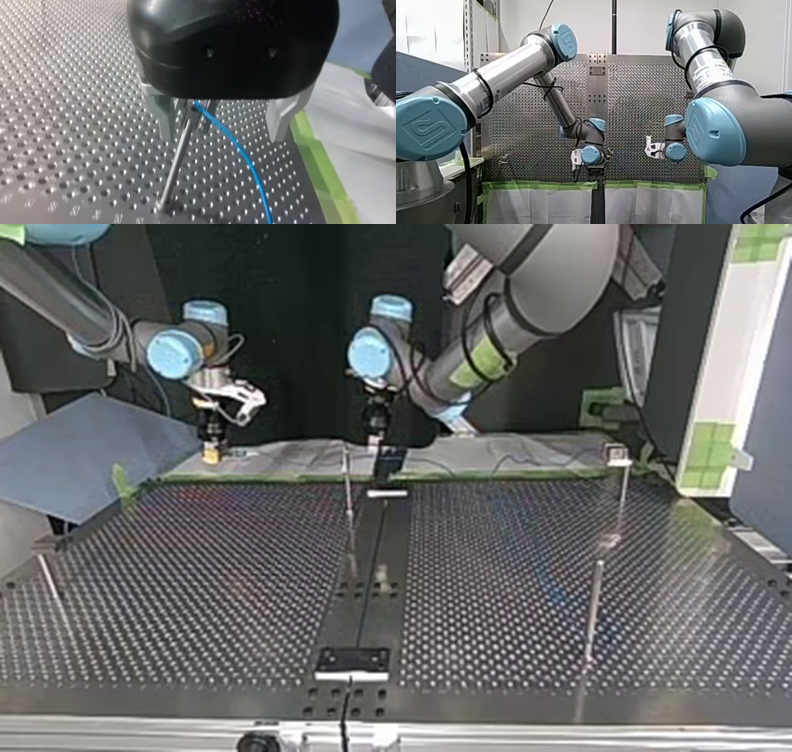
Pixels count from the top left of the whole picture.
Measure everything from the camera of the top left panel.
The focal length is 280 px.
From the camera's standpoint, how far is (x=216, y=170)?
0.35 metres

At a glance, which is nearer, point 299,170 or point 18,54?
point 299,170

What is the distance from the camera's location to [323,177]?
403 millimetres

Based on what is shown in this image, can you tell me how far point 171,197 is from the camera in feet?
1.00

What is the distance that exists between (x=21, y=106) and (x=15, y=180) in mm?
116

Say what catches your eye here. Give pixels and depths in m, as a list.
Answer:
- thin upright post (175,163): 0.257 m

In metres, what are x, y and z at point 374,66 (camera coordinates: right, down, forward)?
(0.526, -0.164, 0.862)

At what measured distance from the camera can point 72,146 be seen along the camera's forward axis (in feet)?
1.06

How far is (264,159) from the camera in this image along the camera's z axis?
0.40 metres

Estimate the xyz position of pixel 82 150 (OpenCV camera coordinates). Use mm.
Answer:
(-134, 34, 321)

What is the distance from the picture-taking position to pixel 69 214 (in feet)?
0.85

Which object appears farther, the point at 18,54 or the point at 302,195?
the point at 18,54

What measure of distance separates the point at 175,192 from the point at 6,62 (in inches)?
12.47

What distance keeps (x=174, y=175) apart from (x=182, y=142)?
4.2 cm

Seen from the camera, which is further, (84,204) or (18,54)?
(18,54)

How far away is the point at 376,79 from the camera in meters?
0.82

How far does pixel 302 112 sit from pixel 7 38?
1.728 ft

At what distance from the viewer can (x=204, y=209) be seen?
0.998 ft
